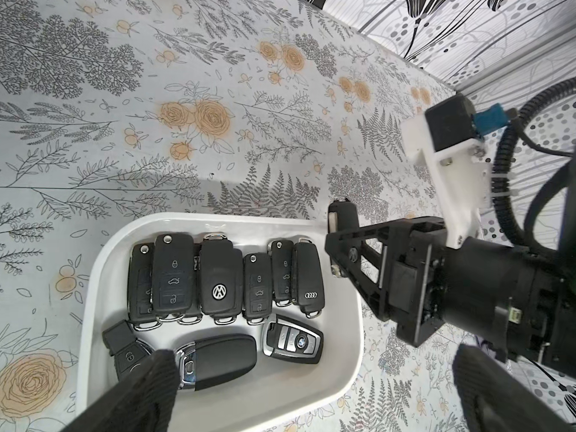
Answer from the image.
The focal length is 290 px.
Say the depth of the chrome-ended fob at 293,341.
a) 61.9 cm
b) 229.9 cm
c) 119.3 cm
d) 32.1 cm

d)

Is the separation between the key at 173,260 and the tool tip below 14 cm?
a) Yes
b) No

b)

Lateral shift needed to align the end effector with the chrome-ended fob at 293,341?

1.9 cm left.

